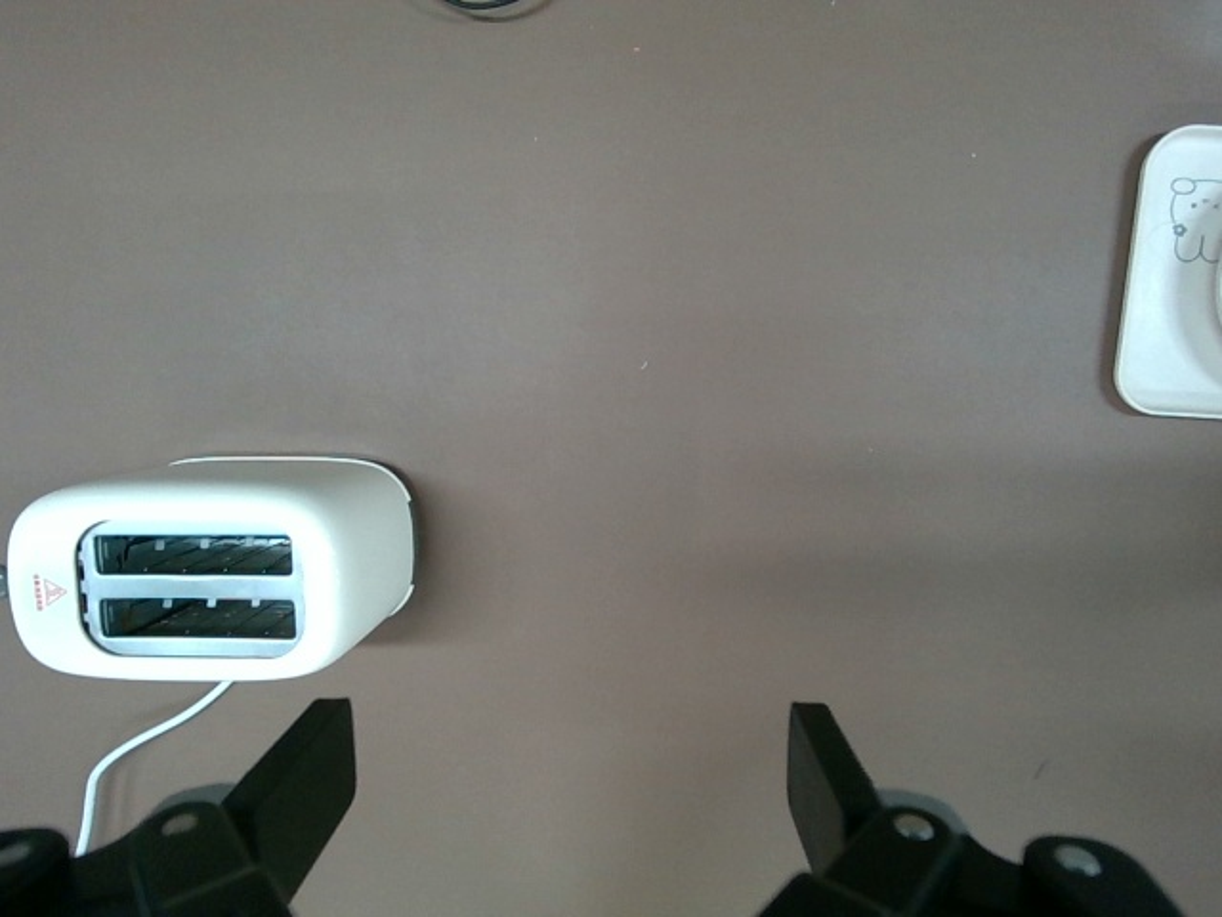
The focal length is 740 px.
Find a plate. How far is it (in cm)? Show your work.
Position in the image: (1169, 352)
Edge pixels: (1168, 134), (1168, 415)
Span in the image = 415 - 134 = 281 px
Physical span ≈ 21.5 cm
Depth = focal length × physical span / span in the image = 740 × 21.5 / 281 = 56.6 cm
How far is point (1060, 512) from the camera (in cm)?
60.2
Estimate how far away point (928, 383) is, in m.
0.59
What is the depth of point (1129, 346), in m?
0.58
